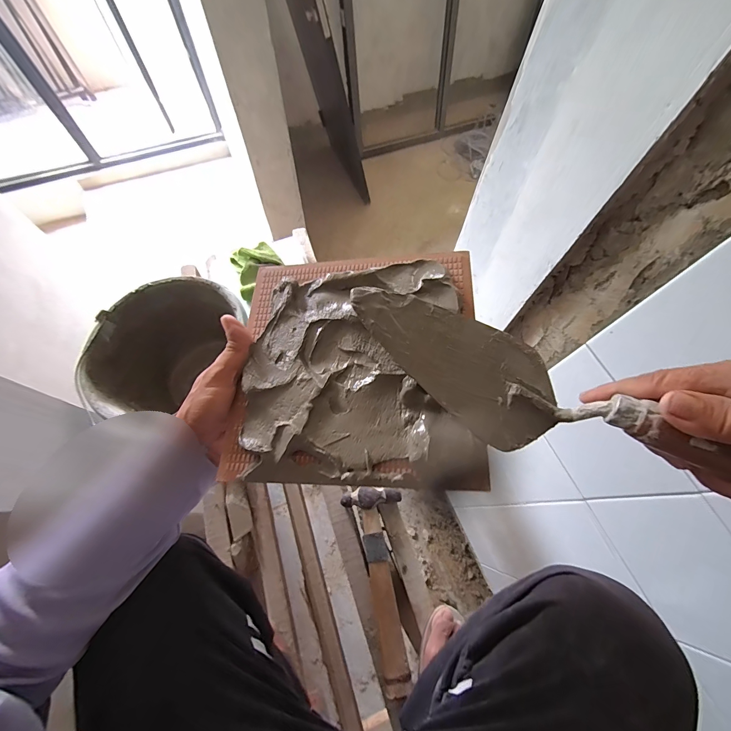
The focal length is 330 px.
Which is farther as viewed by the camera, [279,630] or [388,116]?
[388,116]

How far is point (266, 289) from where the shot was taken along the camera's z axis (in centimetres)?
31.6

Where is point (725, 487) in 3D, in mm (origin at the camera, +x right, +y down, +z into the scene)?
(214, 72, 198)

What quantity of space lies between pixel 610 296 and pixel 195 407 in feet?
1.50

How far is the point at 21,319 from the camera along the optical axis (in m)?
1.02

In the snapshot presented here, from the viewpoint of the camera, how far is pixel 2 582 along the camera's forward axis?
226 mm

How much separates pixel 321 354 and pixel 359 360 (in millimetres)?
32

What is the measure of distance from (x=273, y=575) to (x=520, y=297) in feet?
2.04

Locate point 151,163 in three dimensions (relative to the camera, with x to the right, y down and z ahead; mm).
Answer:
(-1349, -1275, 2103)

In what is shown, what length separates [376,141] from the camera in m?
2.04

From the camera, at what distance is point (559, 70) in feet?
1.06

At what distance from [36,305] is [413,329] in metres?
1.44

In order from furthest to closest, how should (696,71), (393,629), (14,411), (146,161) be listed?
(146,161), (393,629), (14,411), (696,71)

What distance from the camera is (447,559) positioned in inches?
51.84

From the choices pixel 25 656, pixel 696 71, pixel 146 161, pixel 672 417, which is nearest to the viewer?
pixel 672 417

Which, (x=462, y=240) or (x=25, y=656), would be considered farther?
(x=462, y=240)

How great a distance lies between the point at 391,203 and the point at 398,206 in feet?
0.15

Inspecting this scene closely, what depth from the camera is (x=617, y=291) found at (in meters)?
0.38

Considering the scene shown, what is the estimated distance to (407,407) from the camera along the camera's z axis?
0.819 feet

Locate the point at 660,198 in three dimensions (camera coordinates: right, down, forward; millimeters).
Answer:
(280, -158, 316)

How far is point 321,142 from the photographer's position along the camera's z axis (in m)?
2.10

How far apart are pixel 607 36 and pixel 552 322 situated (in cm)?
30.2
